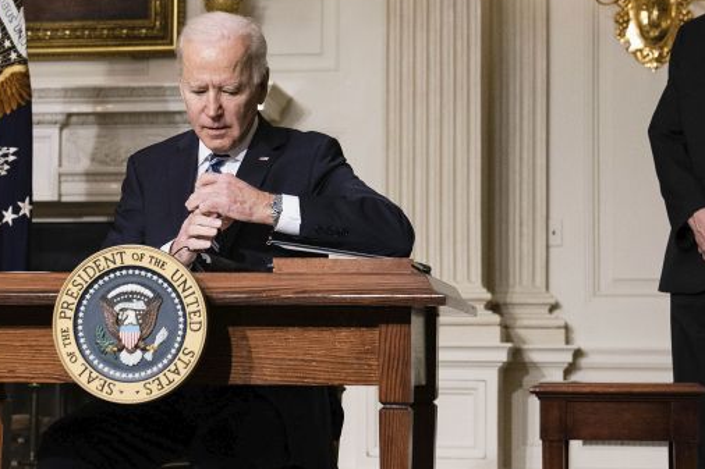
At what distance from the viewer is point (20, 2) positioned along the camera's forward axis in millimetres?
4883

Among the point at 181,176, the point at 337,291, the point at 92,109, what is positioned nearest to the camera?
the point at 337,291

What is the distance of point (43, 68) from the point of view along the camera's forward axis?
6070 millimetres

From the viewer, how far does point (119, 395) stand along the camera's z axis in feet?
7.17

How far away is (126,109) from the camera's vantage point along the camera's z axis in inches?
223

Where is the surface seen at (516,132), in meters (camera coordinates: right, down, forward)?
(0.68, -0.42, 5.99)

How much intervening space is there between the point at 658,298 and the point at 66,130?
250 centimetres

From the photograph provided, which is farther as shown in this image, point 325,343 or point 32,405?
point 32,405

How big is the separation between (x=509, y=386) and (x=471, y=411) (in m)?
0.28

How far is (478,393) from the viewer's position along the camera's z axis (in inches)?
223

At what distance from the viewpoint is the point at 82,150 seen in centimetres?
575

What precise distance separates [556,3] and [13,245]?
256 cm

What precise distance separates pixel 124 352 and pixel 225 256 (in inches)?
22.3

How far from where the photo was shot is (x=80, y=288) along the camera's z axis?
221 cm

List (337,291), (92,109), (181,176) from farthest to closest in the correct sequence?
1. (92,109)
2. (181,176)
3. (337,291)

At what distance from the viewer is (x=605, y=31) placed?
235 inches

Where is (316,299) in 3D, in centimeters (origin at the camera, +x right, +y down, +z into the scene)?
(-5, 10, 219)

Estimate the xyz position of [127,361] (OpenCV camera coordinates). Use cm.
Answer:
(-35, 20, 220)

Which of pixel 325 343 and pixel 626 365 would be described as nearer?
pixel 325 343

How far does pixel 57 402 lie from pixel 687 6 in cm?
306

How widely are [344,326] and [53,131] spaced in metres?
3.75

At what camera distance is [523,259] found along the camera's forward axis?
19.5 ft

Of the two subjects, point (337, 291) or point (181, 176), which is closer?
point (337, 291)
